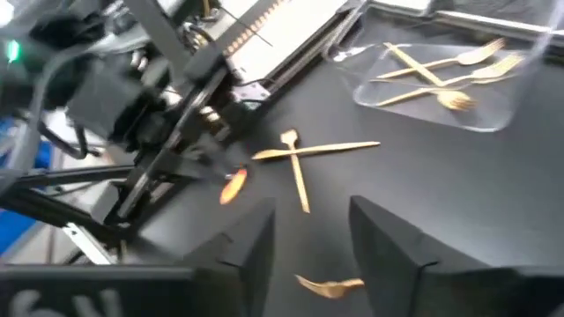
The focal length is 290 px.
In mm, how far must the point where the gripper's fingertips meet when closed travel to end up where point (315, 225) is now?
307

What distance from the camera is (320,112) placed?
0.527m

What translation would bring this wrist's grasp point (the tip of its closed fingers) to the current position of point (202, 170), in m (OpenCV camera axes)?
(-0.088, -0.009, 0.157)

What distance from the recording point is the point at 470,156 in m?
0.355

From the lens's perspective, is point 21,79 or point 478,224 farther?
point 478,224

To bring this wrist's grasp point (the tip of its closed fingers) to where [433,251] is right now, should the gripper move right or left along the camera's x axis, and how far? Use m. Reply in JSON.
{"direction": "right", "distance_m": 0.023}

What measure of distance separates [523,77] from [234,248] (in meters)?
0.467

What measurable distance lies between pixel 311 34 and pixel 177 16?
53.7 cm

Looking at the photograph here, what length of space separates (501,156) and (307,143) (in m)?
0.272

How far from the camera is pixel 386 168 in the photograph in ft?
1.317

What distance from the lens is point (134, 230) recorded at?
0.606 m

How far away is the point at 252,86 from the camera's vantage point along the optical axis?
635 millimetres

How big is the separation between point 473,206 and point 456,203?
0.66 inches

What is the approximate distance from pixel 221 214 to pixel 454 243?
14.03 inches

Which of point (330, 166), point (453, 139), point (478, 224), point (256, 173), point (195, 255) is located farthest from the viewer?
point (256, 173)

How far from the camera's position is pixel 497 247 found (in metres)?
0.292

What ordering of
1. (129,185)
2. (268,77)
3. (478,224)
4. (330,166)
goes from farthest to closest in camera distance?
(268,77), (330,166), (478,224), (129,185)

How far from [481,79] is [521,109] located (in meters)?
0.069

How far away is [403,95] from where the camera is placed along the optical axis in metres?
0.452

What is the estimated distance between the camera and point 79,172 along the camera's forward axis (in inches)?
19.65

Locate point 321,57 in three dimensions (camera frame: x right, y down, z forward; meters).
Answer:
(0.075, -0.222, 0.621)

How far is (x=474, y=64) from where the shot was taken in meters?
0.420

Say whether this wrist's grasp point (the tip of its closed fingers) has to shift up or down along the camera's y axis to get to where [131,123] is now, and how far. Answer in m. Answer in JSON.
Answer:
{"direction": "up", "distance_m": 0.049}

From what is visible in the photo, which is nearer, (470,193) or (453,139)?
(470,193)

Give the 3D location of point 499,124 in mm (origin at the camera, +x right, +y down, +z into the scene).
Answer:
(268, -45, 358)

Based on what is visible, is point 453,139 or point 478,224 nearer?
point 478,224

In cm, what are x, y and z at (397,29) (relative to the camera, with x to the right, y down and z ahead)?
(21.4, -25.1, 54.7)
